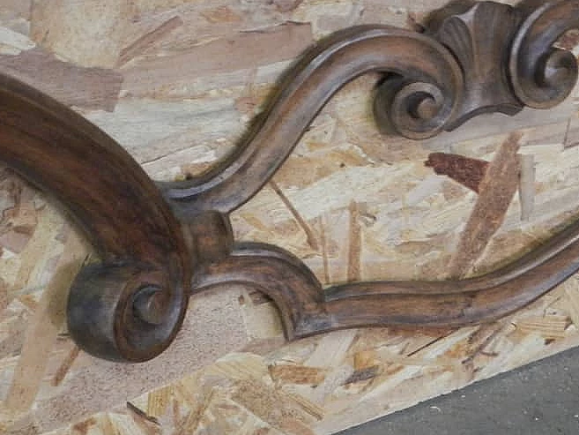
1. Looking at the picture, what's the actual width of the spiral scroll volute at <127, 309>? Tell me briefly.
Just about 5.5 centimeters.
